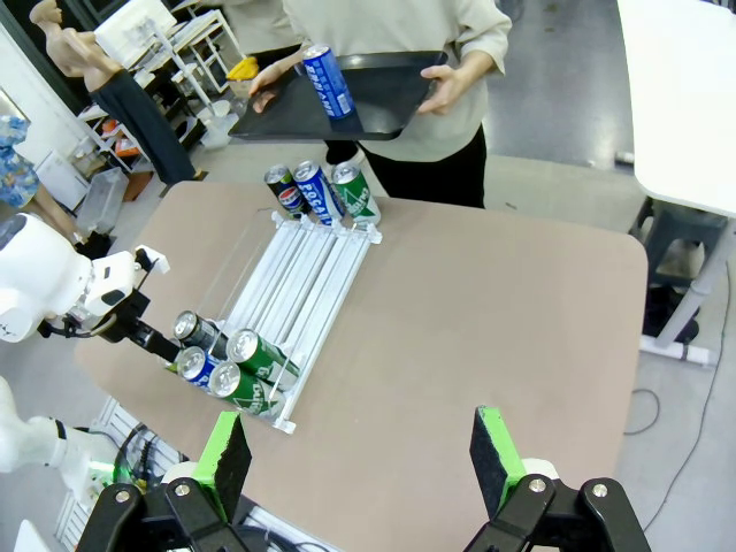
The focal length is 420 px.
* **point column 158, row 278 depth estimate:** 0.91 metres
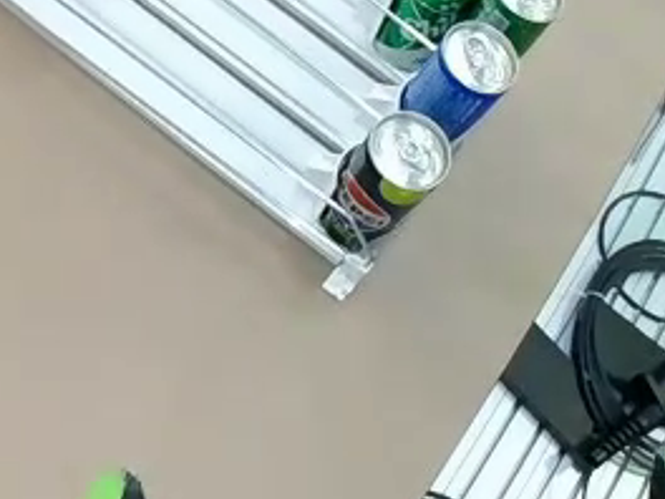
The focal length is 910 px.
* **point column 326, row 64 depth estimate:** 0.68 metres
